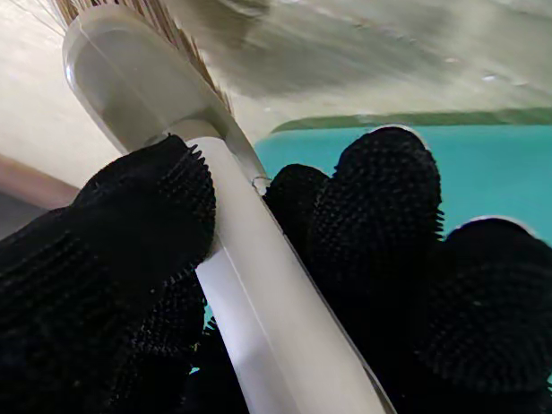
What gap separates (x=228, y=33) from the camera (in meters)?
0.18

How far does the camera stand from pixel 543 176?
0.523 ft

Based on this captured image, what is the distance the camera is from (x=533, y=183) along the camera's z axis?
159 mm

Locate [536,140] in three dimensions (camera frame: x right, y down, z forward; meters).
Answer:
(0.076, -0.020, 0.163)

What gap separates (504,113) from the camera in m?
0.17

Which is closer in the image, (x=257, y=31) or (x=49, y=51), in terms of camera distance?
(x=257, y=31)

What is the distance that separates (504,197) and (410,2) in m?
0.06

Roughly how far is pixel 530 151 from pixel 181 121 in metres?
0.10

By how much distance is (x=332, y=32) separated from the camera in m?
0.16

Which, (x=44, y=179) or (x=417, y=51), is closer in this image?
(x=417, y=51)

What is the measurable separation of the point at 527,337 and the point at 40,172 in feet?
1.50

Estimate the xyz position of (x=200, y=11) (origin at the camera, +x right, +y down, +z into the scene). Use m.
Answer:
(-0.027, -0.068, 0.170)

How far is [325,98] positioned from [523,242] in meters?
0.12

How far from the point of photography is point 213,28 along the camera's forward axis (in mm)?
176

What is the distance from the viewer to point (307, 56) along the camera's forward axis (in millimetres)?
174

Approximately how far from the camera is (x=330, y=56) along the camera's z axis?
171mm

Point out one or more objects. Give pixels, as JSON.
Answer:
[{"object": "pale handle", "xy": [271, 307]}]

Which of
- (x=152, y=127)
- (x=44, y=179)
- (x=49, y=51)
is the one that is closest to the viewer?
(x=152, y=127)
